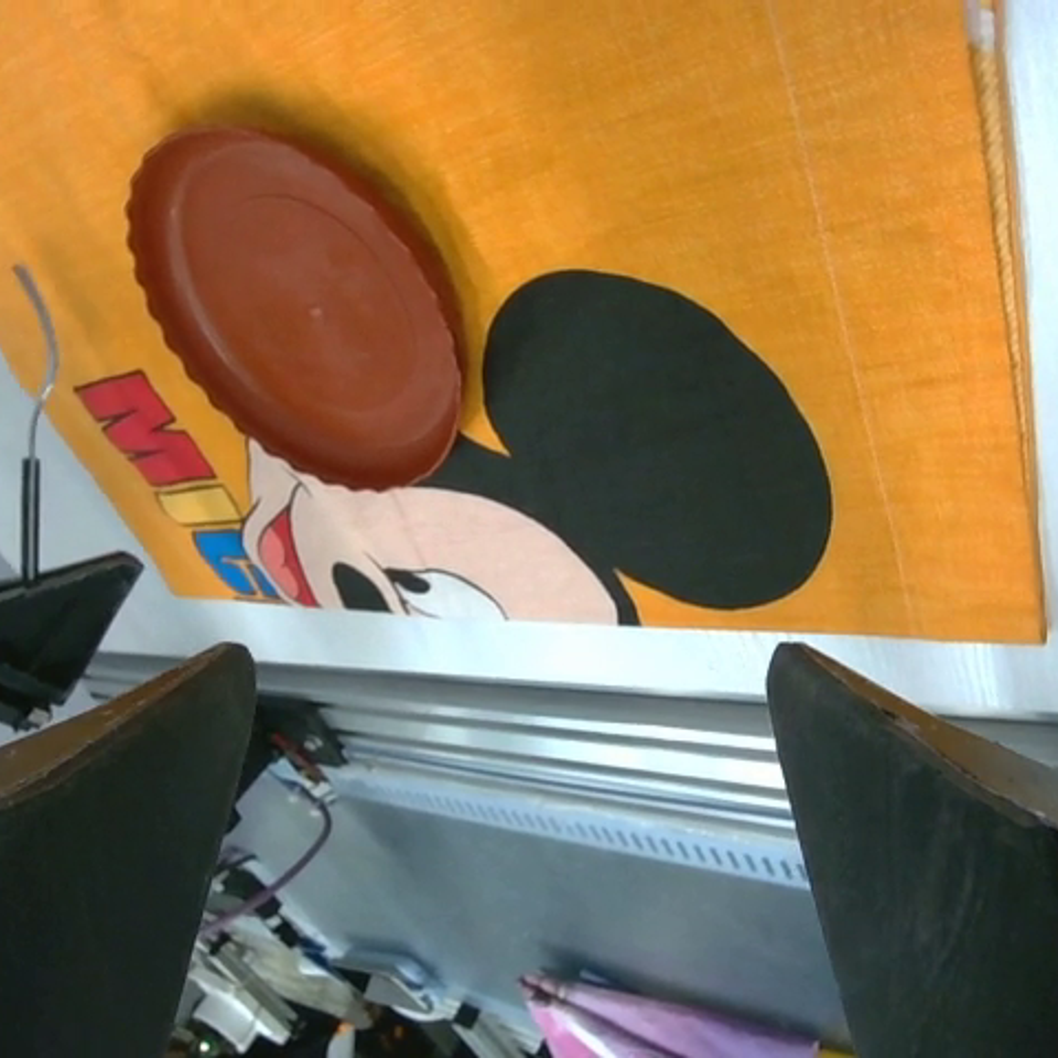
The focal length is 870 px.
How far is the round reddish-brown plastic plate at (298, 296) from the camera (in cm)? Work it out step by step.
True size ≈ 16.9 cm
Opposite edges: (150, 150), (448, 448)
Size in pixels = √((448 - 150)² + (448 - 150)²) = 421 px
Depth = focal length × true size / size in pixels = 870 × 16.9 / 421 = 34.9 cm
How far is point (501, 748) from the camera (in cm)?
56.8
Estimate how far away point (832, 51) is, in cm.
22.8
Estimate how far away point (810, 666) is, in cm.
13.1
